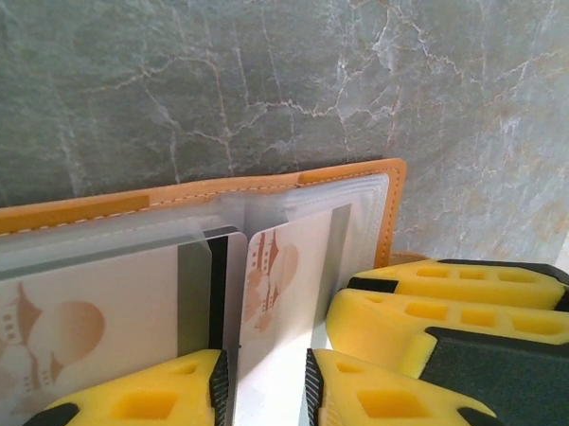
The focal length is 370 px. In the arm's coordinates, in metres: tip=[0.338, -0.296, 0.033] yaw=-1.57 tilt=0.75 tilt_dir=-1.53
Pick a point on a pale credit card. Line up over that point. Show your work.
Pale credit card: at (275, 275)
Going straight down, the gripper lands at: (252, 355)
Error right in the image ≈ 0.009 m
Error up in the image ≈ 0.020 m
Image right, in the arm's axes = (cos(yaw), sin(yaw)) = (cos(-1.57), sin(-1.57)) = (0.001, -1.000)
Image up, in the arm's axes = (-sin(yaw), cos(yaw)) = (1.000, 0.001)
Move = error right * image right + error up * image up = 0.009 * (0.001, -1.000) + 0.020 * (1.000, 0.001) = (0.020, -0.009) m
Goal = tip + move = (0.338, -0.296) + (0.020, -0.009) = (0.358, -0.305) m
Length of the move = sqrt(0.020^2 + (-0.009)^2) = 0.022 m
Lined up before the move (within 0.02 m)? 0.022 >= 0.02, so no
